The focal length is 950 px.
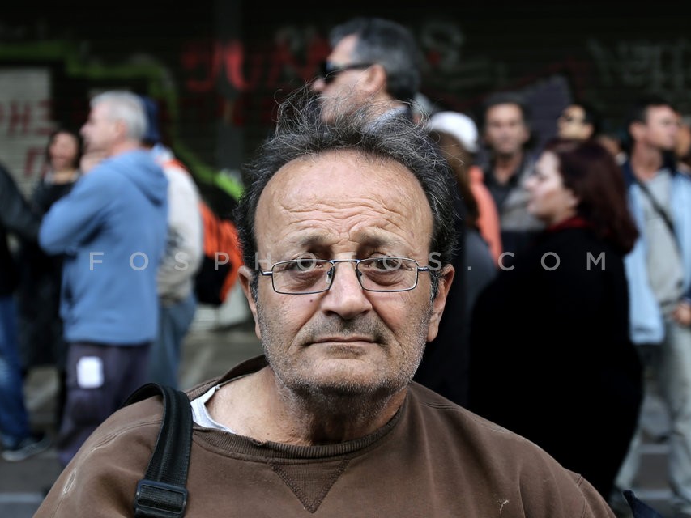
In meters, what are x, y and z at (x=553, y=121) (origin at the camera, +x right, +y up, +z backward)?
(2.12, 1.40, -9.65)

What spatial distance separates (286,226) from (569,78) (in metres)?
8.37

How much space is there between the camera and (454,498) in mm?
1758

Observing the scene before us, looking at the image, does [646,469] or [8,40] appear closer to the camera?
[646,469]

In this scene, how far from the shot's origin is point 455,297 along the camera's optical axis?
3.08 meters

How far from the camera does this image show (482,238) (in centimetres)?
423

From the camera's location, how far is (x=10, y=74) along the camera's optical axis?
9831mm

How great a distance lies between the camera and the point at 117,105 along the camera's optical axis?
456 cm

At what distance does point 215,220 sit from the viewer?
520 centimetres

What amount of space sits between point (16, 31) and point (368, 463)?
9157 millimetres

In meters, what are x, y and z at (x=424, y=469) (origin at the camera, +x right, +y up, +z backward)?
(0.15, -0.40, -1.78)

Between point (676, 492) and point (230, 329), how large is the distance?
19.1ft

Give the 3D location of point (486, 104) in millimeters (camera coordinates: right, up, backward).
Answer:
(983, 1082, -6626)

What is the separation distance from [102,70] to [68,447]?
6399mm

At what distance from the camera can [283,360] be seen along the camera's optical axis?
5.85 ft

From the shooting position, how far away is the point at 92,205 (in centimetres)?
417

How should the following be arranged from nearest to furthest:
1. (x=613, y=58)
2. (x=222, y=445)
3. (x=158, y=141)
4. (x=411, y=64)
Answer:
(x=222, y=445) < (x=411, y=64) < (x=158, y=141) < (x=613, y=58)

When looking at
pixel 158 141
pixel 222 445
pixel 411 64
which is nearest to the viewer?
pixel 222 445

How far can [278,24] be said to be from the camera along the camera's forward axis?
9.68 metres

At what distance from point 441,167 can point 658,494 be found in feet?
12.1

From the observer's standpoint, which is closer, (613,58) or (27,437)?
(27,437)

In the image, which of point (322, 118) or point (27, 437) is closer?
point (322, 118)

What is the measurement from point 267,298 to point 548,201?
6.33 feet
